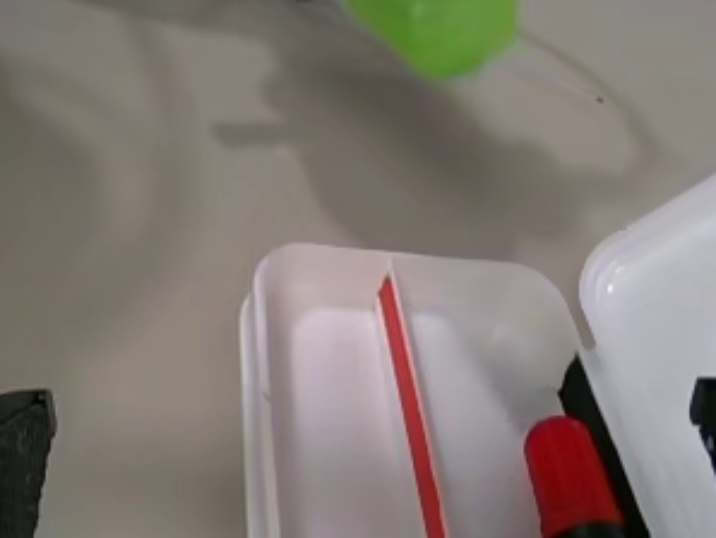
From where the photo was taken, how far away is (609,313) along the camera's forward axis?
10.44 inches

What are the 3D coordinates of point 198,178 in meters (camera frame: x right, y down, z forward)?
(-0.053, -0.030, 0.318)

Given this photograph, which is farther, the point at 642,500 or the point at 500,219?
the point at 500,219

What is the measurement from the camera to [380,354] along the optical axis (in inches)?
10.65

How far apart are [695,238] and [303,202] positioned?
0.410ft

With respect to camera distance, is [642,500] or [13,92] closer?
[642,500]

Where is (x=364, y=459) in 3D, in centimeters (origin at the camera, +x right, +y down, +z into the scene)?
(0.2, 4.9, 24.2)

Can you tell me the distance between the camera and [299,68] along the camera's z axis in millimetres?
382

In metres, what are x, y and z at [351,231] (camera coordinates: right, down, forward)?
(-0.002, -0.012, 0.313)

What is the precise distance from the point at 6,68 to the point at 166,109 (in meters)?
0.06

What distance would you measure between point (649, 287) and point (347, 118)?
14.5cm

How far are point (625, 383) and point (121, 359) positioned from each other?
5.31 inches

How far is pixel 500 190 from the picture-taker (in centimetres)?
34.8

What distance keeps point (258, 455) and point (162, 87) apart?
17.6 cm

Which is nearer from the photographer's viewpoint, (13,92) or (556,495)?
(556,495)

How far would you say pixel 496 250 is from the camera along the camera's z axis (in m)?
0.32

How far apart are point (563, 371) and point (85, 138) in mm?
175

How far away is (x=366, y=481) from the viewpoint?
236mm

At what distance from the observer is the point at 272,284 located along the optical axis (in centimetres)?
27.1

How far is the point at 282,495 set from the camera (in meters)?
0.23

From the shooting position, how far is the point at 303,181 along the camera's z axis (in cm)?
32.9
